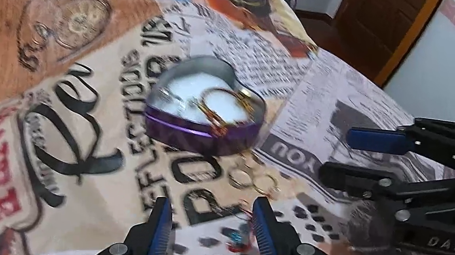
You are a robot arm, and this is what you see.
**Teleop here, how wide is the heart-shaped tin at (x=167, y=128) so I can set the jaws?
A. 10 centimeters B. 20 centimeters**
A

